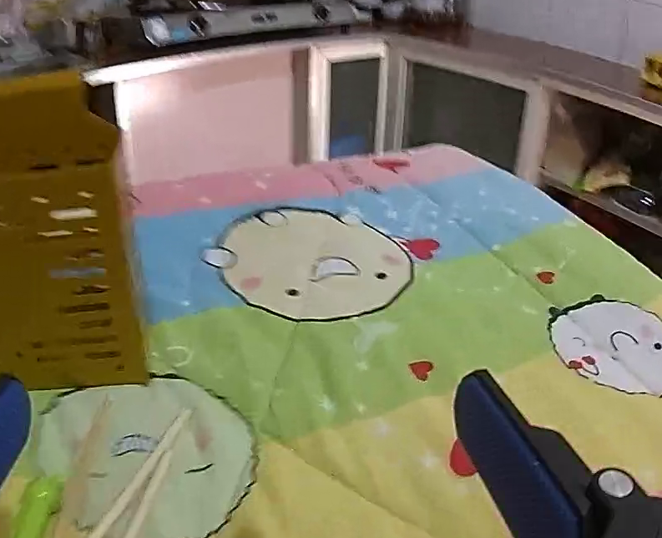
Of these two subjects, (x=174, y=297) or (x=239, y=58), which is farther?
(x=239, y=58)

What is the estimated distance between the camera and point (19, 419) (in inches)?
3.66

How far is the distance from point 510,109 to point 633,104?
1.227 feet

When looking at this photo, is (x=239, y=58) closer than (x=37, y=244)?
No

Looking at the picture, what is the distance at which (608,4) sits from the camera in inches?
57.26

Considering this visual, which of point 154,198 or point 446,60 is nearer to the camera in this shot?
point 154,198

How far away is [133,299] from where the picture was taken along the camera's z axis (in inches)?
9.98

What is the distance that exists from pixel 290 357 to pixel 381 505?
111mm

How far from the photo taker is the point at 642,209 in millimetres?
1198

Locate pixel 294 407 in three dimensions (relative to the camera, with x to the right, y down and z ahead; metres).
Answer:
(-0.018, 0.075, 0.272)

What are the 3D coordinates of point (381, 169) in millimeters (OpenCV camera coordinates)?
(54, -101, 521)

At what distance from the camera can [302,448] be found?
0.818 feet

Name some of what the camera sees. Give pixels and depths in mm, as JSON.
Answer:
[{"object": "gold perforated utensil holder", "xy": [13, 252], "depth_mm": 219}, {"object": "pastel cartoon cloth", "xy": [406, 344], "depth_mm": 309}, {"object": "green utensil", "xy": [26, 536], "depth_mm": 180}]

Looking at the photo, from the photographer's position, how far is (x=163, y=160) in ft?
4.134

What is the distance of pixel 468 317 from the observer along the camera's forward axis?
331 mm

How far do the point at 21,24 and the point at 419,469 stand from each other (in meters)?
1.595

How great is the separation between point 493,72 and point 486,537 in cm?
136.8

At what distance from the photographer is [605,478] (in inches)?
2.88
